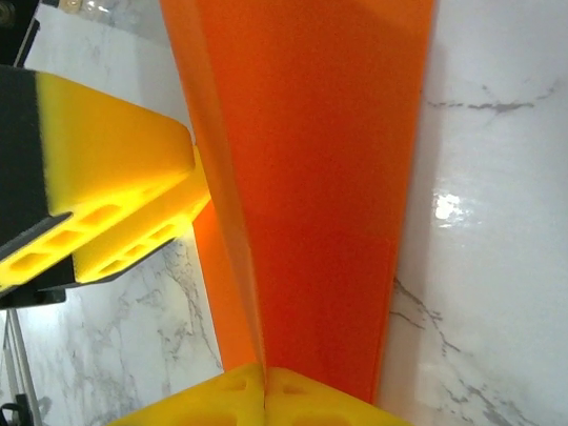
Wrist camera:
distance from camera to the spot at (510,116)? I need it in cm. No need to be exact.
approx. 7cm
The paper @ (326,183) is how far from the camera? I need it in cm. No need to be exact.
approx. 10cm
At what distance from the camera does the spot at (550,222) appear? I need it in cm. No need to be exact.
approx. 6cm
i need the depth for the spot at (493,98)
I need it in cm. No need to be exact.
approx. 7cm
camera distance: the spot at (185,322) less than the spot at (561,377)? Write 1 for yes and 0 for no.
0
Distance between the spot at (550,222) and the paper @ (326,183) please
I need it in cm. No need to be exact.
approx. 5cm
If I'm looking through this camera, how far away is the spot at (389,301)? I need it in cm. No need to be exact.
approx. 9cm
